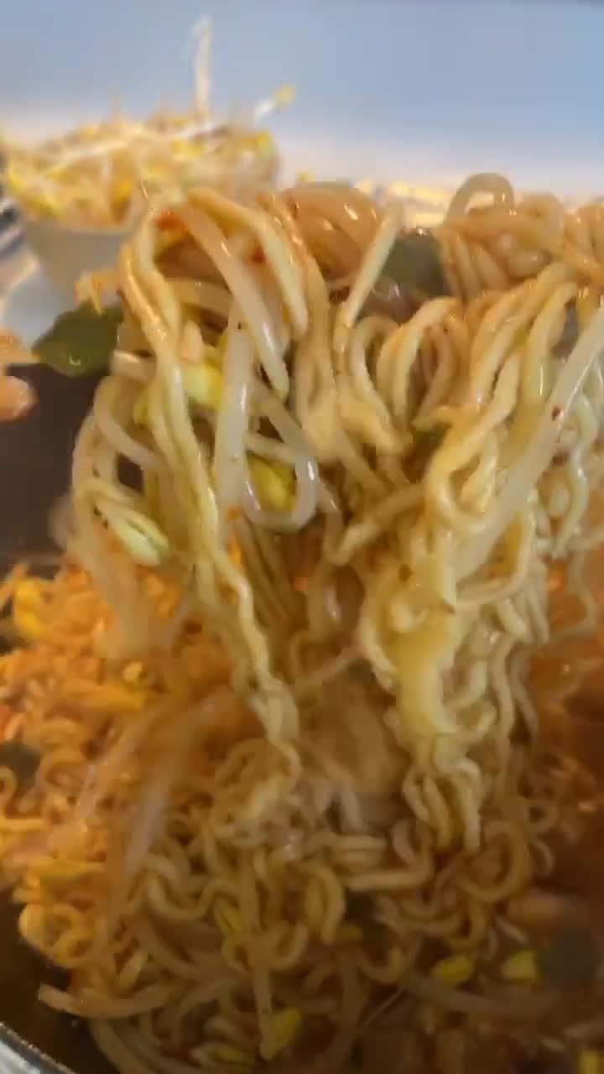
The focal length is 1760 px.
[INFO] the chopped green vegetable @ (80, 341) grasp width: 1.9cm
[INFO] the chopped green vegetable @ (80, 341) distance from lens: 50.3cm
